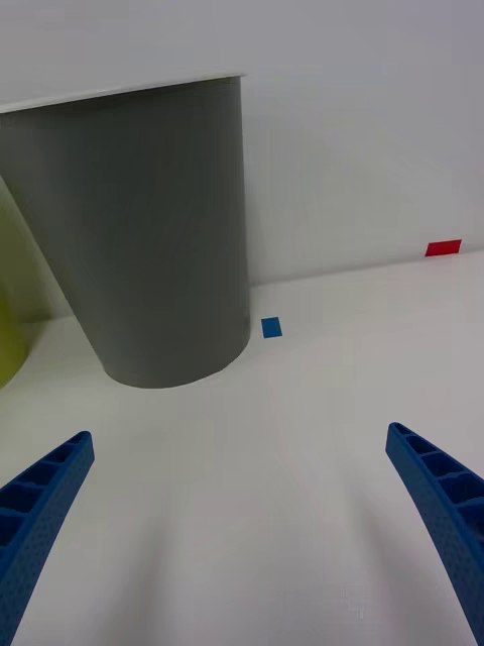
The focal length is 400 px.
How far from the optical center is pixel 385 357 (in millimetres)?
345

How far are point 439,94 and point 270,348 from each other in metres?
0.31

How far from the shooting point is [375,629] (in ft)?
0.59

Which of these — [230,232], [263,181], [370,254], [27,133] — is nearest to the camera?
[27,133]

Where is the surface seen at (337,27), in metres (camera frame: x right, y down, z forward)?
(0.088, -0.271, 0.358)

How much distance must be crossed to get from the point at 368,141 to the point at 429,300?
0.18 metres

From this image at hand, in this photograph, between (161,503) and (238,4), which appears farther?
(238,4)

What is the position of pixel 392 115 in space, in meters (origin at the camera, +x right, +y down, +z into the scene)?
(0.158, -0.216, 0.406)

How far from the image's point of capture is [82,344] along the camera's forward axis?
432 mm

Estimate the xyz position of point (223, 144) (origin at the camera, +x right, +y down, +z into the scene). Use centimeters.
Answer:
(-1.2, -12.4, 27.2)

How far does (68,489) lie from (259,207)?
377 millimetres

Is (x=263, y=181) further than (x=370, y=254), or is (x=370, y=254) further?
(x=370, y=254)

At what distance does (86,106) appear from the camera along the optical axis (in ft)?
0.69

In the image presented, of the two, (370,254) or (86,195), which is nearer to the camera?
(86,195)

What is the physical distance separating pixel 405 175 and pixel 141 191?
32.7cm

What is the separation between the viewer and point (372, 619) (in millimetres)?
184

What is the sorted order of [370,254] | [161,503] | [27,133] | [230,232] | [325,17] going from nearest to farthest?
[27,133]
[161,503]
[230,232]
[325,17]
[370,254]

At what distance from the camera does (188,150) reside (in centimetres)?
24.9

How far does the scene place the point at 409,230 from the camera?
0.48 meters

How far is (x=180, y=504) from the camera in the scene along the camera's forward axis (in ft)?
0.82

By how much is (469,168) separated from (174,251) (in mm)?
371

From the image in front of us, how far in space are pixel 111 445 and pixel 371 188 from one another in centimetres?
37.9

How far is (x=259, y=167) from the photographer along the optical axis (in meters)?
0.42
